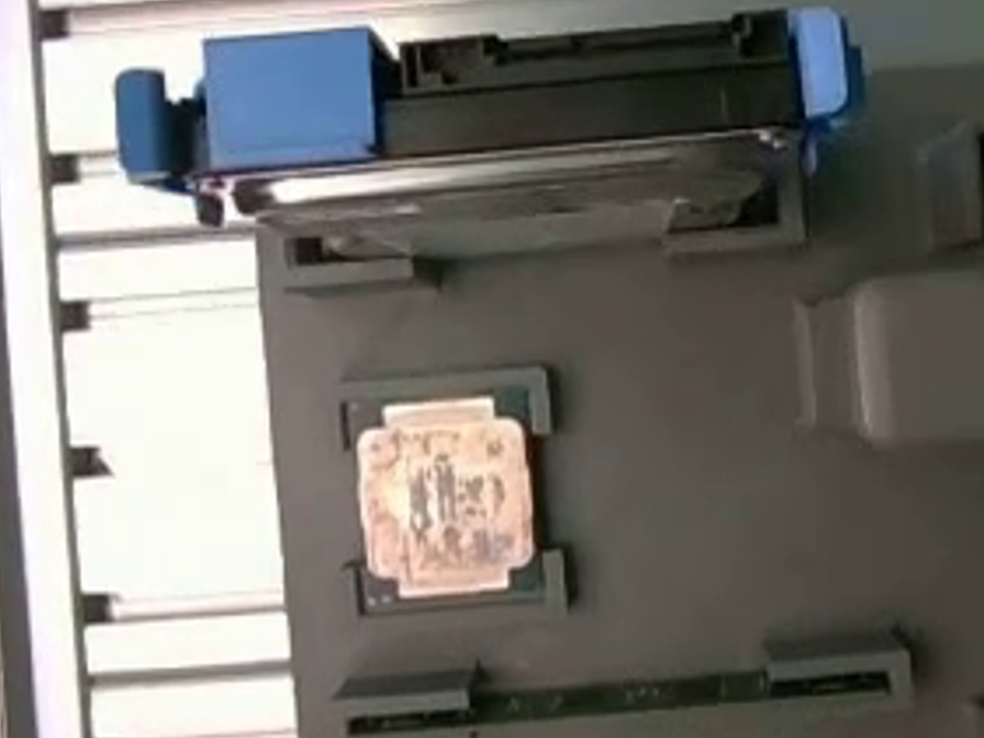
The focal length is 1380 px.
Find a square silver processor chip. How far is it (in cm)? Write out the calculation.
Pixel: (449, 526)
Edge pixels: (437, 403), (453, 595)
Size in pixels = √((453 − 437)² + (595 − 403)²) = 193 px
True size ≈ 4.9 cm
Depth = focal length × true size / size in pixels = 1380 × 4.9 / 193 = 35.0 cm
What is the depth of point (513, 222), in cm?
27.6
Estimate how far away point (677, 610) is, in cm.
36.2
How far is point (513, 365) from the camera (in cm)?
36.2
